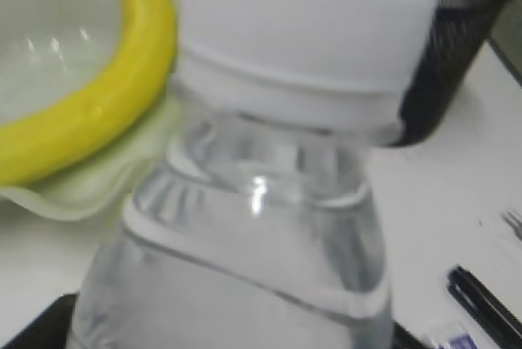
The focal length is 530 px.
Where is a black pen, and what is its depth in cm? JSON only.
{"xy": [485, 307], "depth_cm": 26.3}
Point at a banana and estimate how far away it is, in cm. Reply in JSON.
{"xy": [42, 143], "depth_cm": 28.4}
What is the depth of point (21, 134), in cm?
28.2
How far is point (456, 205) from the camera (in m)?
0.303
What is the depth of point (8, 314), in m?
0.267
